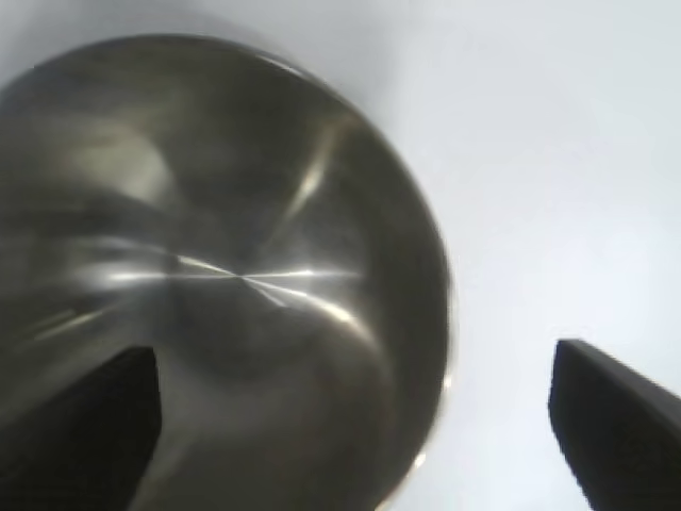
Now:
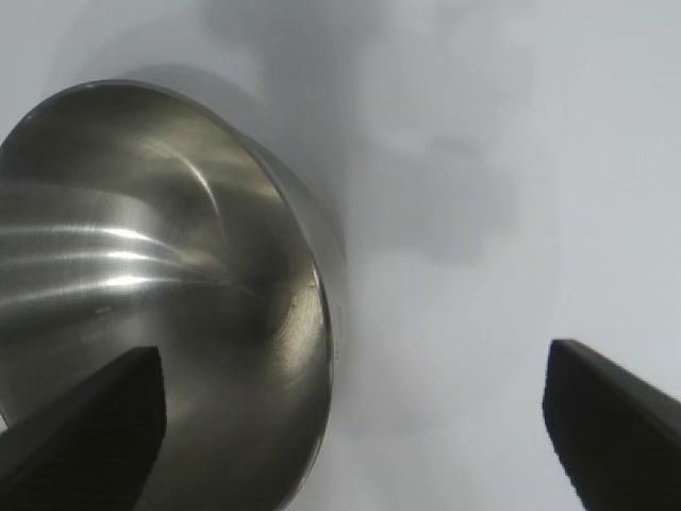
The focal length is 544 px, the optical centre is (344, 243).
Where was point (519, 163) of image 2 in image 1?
[389, 112]
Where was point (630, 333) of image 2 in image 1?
[462, 276]
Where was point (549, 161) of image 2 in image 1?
[414, 114]
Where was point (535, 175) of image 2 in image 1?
[401, 125]
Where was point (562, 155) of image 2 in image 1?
[426, 110]
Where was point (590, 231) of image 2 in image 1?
[441, 183]
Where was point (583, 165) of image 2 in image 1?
[443, 122]
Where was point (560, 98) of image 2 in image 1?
[430, 55]
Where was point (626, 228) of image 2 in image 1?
[470, 183]
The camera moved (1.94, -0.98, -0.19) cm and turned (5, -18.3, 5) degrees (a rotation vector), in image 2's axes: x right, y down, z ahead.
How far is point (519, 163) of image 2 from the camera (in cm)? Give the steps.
Match in image 1: (389, 112)
Lens distortion: small
With the camera's turn undone = (389, 112) rotated by (-5, 18.3, -5) degrees = (562, 142)
Parallax in x = 562 - 519 = 43 px
Pixels from centre = 562 - 344 = 218 px
Depth = (focal length × move right - pixels from centre × move ahead) / parallax = (544 × 1.94 - 218 × (-0.19)) / 43 = (1055.36 - (-41.42)) / 43 = 1096.78 / 43 = 25.5 cm
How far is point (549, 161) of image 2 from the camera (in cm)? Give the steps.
Match in image 1: (414, 114)
Lens distortion: small
With the camera's turn undone = (414, 114) rotated by (-5, 18.3, -5) degrees = (591, 140)
Parallax in x = 591 - 549 = 42 px
Pixels from centre = 591 - 344 = 247 px
Depth = (focal length × move right - pixels from centre × move ahead) / parallax = (544 × 1.94 - 247 × (-0.19)) / 42 = (1055.36 - (-46.93)) / 42 = 1102.29 / 42 = 26.2 cm
